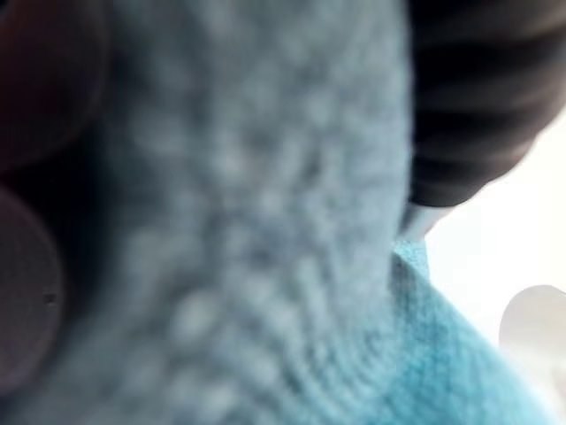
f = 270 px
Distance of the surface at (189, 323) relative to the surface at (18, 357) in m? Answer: 0.040m
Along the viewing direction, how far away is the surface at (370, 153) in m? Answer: 0.070m
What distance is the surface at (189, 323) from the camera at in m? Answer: 0.072m
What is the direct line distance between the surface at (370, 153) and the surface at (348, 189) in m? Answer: 0.013m
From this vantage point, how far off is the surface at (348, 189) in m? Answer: 0.066m
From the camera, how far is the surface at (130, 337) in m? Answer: 0.069m
